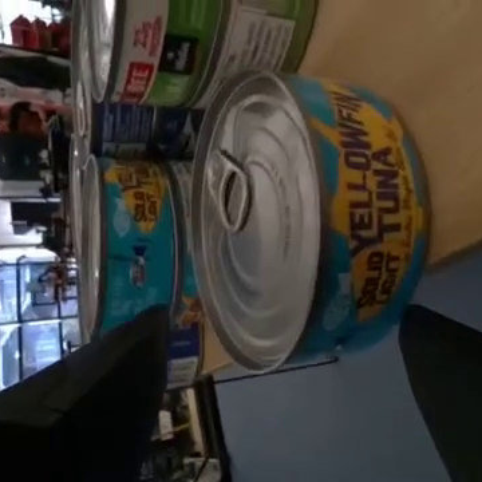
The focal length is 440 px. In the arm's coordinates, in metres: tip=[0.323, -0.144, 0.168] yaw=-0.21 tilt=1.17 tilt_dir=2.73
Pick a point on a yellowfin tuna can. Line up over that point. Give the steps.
Yellowfin tuna can: at (303, 220)
Where the gripper would land: (304, 315)
Offset right in the picture ≈ 0.001 m
Offset up in the picture ≈ 0.025 m
Picture right, in the arm's axes = (cos(yaw), sin(yaw)) = (cos(-0.21), sin(-0.21)) = (0.978, -0.208)
Picture up, in the arm's axes = (-sin(yaw), cos(yaw)) = (0.208, 0.978)
Move = offset right × picture right + offset up × picture up = 0.001 × (0.978, -0.208) + 0.025 × (0.208, 0.978) = (0.006, 0.024) m
New position = tip + move = (0.323, -0.144) + (0.006, 0.024) = (0.329, -0.120) m
Distance to move = √(0.006² + 0.024²) = 0.025 m
Lined up before the move (within 0.02 m)? 0.025 ≥ 0.02, so no
